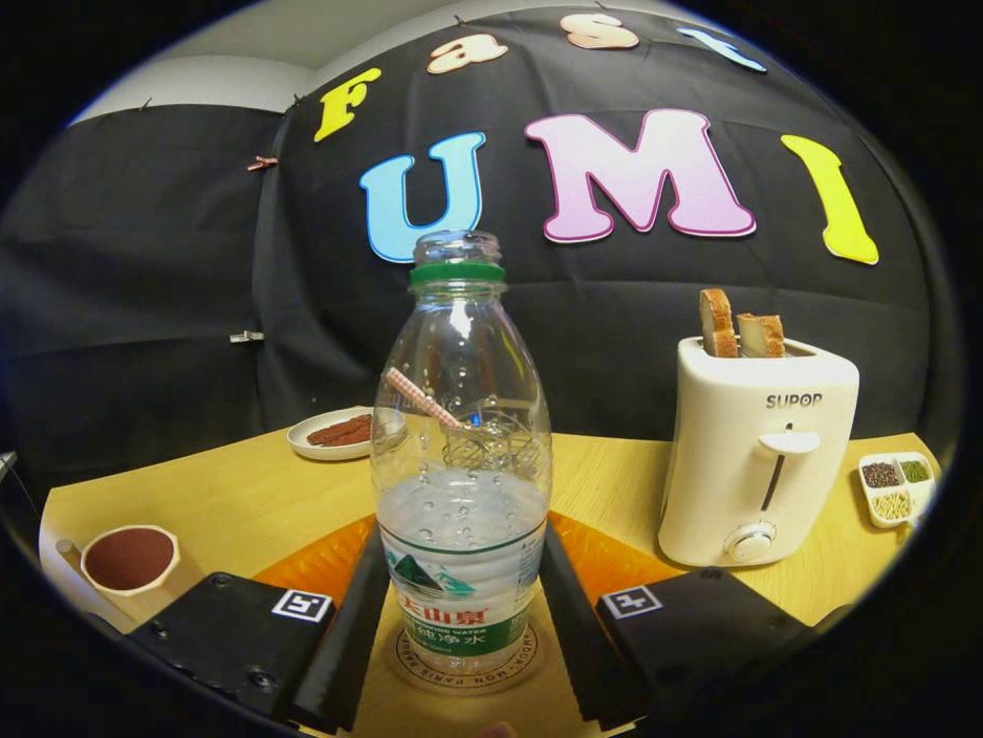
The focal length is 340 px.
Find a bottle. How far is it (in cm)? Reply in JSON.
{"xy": [459, 467], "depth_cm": 9.5}
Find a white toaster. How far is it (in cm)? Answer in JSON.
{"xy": [715, 498], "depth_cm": 14.5}
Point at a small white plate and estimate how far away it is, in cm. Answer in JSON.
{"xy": [352, 451], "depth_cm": 46.1}
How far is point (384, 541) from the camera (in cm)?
10.6
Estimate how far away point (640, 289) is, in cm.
43.5
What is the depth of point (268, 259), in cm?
89.9
